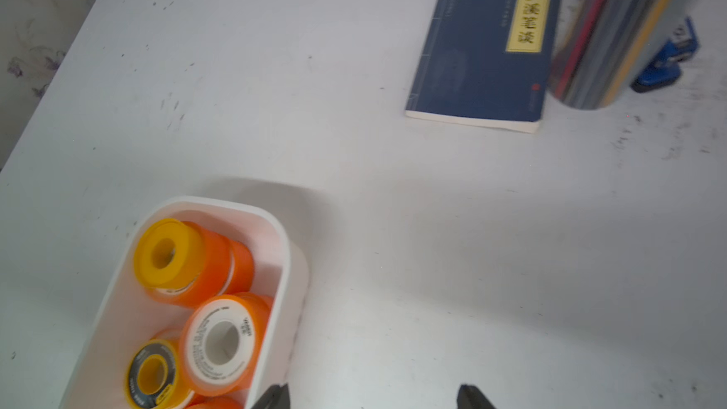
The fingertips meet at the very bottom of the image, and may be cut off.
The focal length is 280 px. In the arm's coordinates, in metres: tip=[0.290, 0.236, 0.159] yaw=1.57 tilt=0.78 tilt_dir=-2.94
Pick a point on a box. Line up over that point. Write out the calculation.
Box: at (287, 253)
Going straight down, the gripper lands at: (403, 360)
Error right in the picture ~ -0.081 m
Error up in the picture ~ 0.075 m
Picture right, in the arm's axes = (cos(yaw), sin(yaw)) = (cos(1.57), sin(1.57)) = (0.001, 1.000)
Picture up, in the arm's axes = (-sin(yaw), cos(yaw)) = (-1.000, 0.001)
Move = error right * picture right + error up * picture up = -0.081 * (0.001, 1.000) + 0.075 * (-1.000, 0.001) = (-0.075, -0.081) m
Target = tip + move = (0.290, 0.236) + (-0.075, -0.081) = (0.215, 0.155) m
Length of the move = sqrt((-0.075)**2 + (-0.081)**2) = 0.110 m
Lined up already (within 0.02 m)? 0.110 >= 0.02, so no
